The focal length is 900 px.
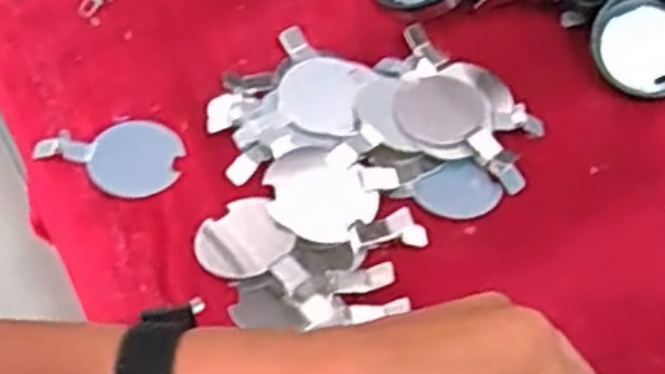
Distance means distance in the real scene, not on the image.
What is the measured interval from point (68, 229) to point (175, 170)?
0.218 feet

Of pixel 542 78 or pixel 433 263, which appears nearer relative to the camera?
pixel 433 263

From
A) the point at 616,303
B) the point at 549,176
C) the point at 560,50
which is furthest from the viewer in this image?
the point at 560,50

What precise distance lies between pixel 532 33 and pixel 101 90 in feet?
0.91

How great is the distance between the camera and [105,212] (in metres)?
0.50

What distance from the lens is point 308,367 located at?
32.2cm

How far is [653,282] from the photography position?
1.550 feet

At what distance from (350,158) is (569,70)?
0.17 m

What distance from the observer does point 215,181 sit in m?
0.51

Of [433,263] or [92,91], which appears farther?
[92,91]

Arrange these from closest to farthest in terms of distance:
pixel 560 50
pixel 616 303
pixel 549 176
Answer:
pixel 616 303, pixel 549 176, pixel 560 50

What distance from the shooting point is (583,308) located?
46.2cm

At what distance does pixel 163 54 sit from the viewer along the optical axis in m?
0.56

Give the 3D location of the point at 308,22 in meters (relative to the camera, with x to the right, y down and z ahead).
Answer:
(-0.015, -0.107, 0.579)

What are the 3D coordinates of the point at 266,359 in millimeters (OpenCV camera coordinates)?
(-23, 62, 325)

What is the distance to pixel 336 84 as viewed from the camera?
538 millimetres

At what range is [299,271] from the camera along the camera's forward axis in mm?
465

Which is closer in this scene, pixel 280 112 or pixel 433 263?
pixel 433 263

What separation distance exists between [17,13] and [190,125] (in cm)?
15.2

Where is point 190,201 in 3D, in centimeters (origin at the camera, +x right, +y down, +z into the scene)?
(-7.9, 0.8, 50.3)

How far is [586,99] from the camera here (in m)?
0.55

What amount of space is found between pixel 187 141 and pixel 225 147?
0.02 m

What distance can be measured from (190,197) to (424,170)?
0.13 meters
